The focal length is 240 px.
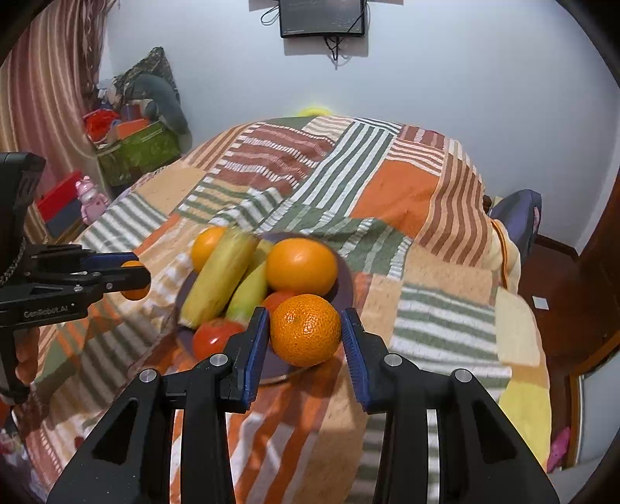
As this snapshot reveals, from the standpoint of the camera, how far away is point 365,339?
0.089 m

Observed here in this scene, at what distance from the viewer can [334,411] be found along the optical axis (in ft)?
0.529

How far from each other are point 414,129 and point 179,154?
5.125ft

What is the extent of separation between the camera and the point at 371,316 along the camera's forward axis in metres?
0.220

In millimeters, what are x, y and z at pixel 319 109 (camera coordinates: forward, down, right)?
(1064, -760, 86)

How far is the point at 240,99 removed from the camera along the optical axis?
111.4 centimetres

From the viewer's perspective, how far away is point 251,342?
3.44 inches

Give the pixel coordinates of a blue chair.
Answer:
[515, 221]

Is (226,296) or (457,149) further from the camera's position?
(457,149)

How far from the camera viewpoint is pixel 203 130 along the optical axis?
130.9 centimetres

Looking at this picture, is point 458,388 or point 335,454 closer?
point 458,388

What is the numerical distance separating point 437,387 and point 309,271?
15.2cm

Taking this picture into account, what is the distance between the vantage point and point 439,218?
0.318 meters

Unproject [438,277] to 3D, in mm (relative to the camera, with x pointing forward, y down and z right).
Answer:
(241, 24, 155)

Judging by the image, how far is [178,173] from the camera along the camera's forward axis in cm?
42.7

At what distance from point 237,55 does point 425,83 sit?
3.217 feet

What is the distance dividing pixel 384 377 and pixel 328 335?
0.050m

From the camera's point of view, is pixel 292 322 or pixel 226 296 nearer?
pixel 292 322
